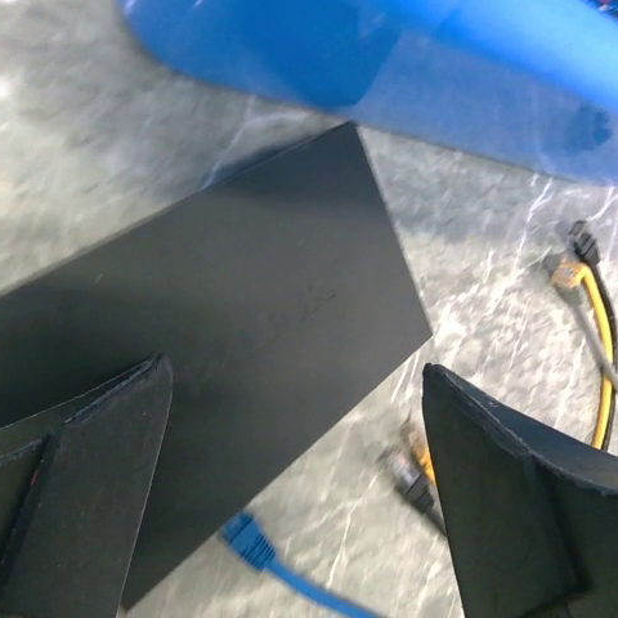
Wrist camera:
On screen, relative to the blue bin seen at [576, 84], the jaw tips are lower.
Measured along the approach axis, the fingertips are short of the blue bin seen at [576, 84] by 2.2 cm.
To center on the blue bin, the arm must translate right.
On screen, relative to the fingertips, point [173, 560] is lower.
